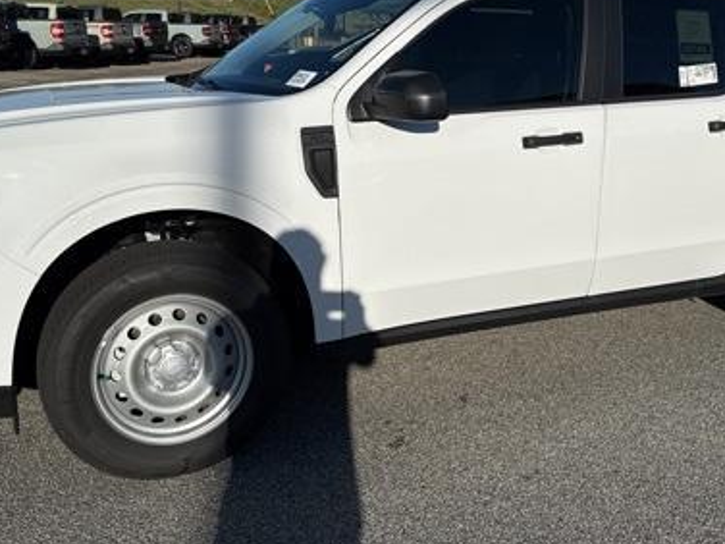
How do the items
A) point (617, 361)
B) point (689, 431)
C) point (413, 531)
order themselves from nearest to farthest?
point (413, 531)
point (689, 431)
point (617, 361)

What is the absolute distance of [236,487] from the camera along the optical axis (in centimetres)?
329

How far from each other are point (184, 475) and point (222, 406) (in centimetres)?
29

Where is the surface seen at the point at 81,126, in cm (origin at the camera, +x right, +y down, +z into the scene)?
(-95, -50, 305)

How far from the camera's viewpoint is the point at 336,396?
405 cm

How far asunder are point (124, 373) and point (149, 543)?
0.59 m

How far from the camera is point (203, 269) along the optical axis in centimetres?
318

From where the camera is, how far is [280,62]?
3.79m

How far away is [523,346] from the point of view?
4.55 metres

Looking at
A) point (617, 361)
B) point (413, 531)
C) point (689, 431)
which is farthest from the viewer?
point (617, 361)

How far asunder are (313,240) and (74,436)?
1073 mm

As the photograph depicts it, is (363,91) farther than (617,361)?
No

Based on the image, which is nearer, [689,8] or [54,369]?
[54,369]

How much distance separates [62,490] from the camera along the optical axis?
3.28 metres

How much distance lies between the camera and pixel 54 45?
23.8 metres

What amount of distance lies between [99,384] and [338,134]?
1215 mm

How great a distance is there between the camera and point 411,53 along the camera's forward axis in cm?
335

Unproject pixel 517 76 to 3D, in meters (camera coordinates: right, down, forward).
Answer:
(0.63, -0.80, 3.55)

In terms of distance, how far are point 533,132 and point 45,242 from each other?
1.84 meters

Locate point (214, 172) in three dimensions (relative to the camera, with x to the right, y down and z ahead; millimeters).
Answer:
(-516, -352, 3146)

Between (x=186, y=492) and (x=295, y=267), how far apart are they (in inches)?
35.0

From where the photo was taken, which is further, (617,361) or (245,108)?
(617,361)

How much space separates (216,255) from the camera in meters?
3.21
